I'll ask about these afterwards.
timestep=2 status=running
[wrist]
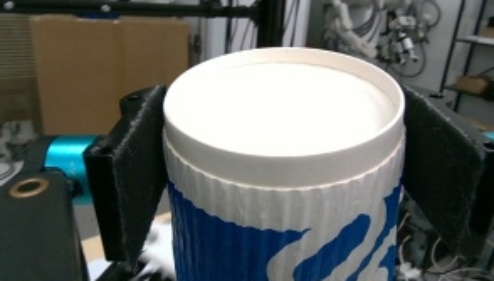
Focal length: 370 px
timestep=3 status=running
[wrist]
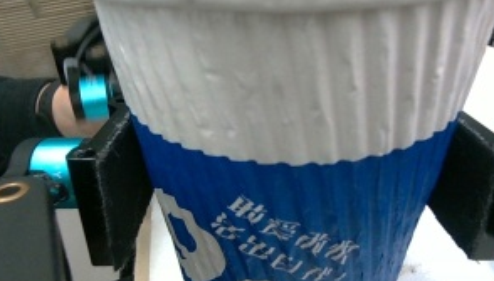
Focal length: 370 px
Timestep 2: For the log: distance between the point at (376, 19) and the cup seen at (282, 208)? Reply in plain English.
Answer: Just about 3.01 m.
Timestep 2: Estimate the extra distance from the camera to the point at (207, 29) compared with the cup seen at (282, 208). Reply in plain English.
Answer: 1.82 m, approximately.
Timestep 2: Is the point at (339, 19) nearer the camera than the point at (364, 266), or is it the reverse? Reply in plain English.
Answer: The point at (364, 266) is closest.
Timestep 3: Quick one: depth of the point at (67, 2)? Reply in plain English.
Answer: Maybe 2.09 m.
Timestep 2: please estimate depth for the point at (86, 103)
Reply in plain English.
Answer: Close to 1.79 m.
